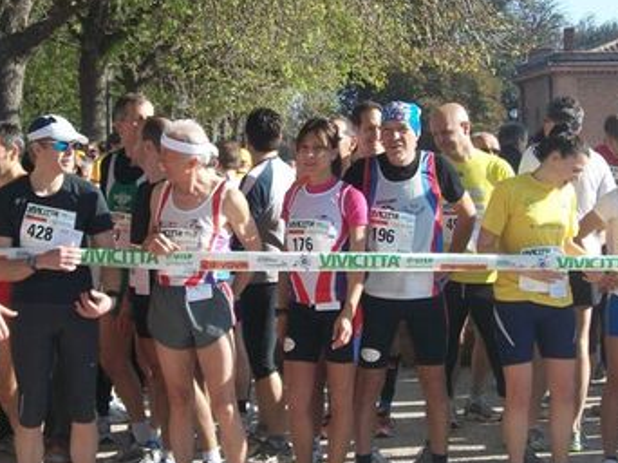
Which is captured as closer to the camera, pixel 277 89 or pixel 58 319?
pixel 58 319

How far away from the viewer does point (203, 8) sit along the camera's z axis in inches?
678

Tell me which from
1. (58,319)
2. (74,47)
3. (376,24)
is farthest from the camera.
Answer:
(74,47)

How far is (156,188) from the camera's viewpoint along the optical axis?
629cm

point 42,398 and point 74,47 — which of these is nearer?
point 42,398

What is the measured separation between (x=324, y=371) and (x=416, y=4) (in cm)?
944

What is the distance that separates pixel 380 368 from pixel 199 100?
2294 centimetres

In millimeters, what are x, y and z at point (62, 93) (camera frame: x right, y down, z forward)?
(-7127, -3991, 34406)

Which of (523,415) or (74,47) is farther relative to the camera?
(74,47)

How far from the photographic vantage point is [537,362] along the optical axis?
7.75 meters

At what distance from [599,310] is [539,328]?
2.82 meters

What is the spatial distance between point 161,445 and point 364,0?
925 centimetres

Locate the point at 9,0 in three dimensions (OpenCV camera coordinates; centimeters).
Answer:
(-391, -301, 1550)

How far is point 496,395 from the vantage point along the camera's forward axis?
30.5ft

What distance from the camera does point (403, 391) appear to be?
9.70 metres

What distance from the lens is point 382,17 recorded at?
15.5 m

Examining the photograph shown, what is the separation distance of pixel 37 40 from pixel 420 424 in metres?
9.17

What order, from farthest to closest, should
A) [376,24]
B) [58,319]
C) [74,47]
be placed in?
[74,47]
[376,24]
[58,319]

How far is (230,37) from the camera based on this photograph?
17.8 m

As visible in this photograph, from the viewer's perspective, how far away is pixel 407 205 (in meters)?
6.36

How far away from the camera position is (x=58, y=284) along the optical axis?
19.4ft

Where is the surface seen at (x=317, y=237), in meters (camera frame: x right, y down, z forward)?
(0.04, 0.03, 6.28)

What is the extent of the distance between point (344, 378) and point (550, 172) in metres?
1.56
